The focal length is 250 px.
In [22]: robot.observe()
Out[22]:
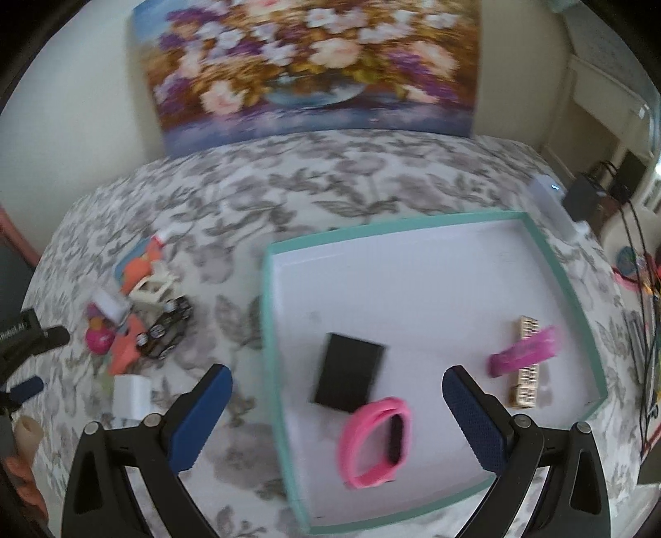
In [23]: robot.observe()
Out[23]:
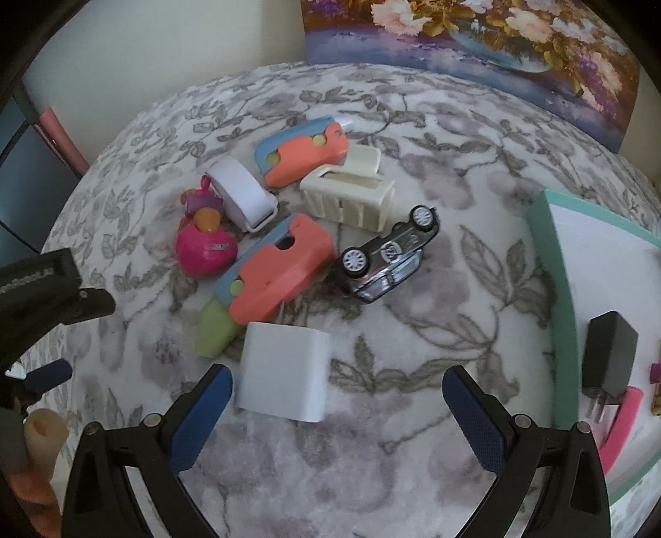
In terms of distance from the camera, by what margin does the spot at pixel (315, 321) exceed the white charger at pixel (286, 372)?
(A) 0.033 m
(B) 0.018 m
A

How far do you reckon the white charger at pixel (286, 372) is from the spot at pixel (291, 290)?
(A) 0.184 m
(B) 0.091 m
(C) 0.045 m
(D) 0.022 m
C

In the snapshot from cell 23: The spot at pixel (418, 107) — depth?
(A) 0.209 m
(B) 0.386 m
A

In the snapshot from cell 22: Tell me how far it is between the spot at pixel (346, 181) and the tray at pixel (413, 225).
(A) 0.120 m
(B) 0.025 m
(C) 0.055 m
A

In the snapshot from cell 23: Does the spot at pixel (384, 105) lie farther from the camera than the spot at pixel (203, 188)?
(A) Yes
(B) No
A

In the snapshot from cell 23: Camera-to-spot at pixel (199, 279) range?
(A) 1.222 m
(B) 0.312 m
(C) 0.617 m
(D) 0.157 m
D

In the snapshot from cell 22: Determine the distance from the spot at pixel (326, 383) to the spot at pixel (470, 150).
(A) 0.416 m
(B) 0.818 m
A

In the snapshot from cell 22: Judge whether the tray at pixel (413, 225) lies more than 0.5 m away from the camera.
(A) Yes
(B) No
B

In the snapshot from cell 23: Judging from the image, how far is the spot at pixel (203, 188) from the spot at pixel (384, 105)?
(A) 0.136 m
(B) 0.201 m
B

